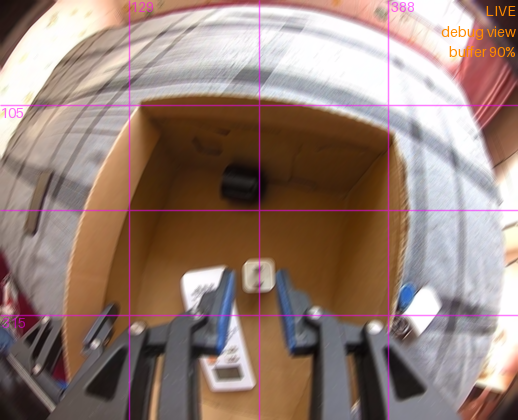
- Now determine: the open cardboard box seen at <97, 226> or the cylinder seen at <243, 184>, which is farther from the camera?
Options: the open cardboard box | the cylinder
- the cylinder
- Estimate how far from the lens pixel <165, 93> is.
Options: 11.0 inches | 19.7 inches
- 11.0 inches
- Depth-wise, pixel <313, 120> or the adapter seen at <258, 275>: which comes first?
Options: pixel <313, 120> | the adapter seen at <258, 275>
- pixel <313, 120>
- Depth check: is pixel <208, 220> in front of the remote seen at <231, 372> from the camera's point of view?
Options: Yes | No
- No
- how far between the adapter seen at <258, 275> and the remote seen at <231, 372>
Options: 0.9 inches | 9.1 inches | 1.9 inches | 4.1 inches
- 4.1 inches
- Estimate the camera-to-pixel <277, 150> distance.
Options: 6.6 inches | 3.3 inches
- 6.6 inches
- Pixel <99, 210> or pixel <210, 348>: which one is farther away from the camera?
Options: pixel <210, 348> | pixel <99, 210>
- pixel <99, 210>
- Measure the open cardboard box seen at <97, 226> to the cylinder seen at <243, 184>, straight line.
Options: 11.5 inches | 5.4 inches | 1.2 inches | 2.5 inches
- 5.4 inches
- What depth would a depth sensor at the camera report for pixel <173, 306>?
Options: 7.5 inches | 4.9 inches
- 7.5 inches
